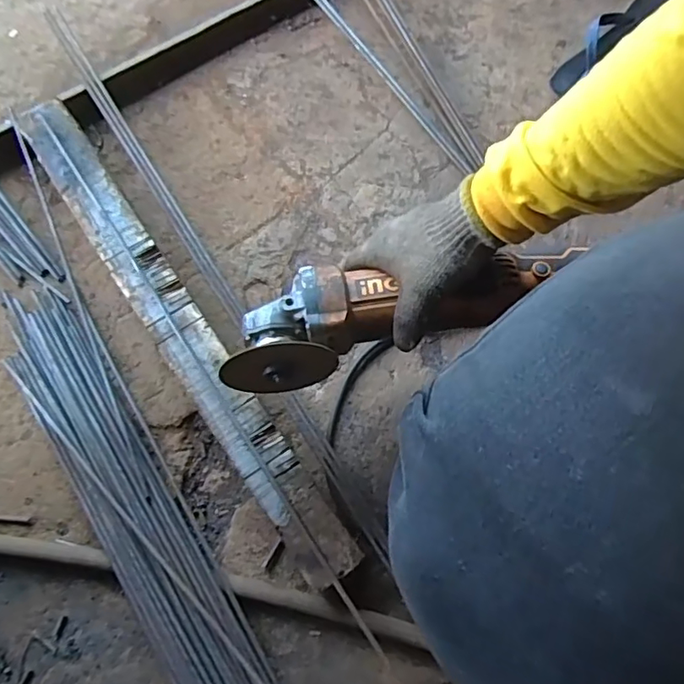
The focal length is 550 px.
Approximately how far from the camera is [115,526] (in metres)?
0.54

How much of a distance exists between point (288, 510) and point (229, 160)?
42.5cm

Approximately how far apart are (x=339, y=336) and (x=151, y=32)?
1.826 feet

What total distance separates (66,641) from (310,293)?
425 mm

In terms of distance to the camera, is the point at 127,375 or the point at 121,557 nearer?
the point at 121,557

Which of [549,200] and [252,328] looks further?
[252,328]

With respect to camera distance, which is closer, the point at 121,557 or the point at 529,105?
the point at 121,557

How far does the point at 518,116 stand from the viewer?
2.272ft

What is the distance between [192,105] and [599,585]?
2.341ft

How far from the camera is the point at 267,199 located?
2.185 ft

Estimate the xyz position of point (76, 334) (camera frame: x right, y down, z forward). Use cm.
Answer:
(-29.8, -0.8, 61.5)

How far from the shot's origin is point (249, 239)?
2.142 feet

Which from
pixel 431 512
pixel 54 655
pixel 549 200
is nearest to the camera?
pixel 431 512

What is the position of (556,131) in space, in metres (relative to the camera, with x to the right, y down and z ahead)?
(0.142, -0.139, 0.361)

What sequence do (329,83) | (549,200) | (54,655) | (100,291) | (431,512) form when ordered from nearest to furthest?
(431,512)
(549,200)
(54,655)
(100,291)
(329,83)

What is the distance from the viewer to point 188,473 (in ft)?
1.92

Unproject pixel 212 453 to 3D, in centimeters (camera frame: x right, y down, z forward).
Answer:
(-14.0, 12.1, 59.3)

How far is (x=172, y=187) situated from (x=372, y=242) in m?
0.33

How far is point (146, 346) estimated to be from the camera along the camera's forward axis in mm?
618

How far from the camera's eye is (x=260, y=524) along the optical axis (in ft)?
1.86

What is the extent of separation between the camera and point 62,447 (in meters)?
0.57

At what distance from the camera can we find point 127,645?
538 millimetres

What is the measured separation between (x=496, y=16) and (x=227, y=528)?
72.6 cm
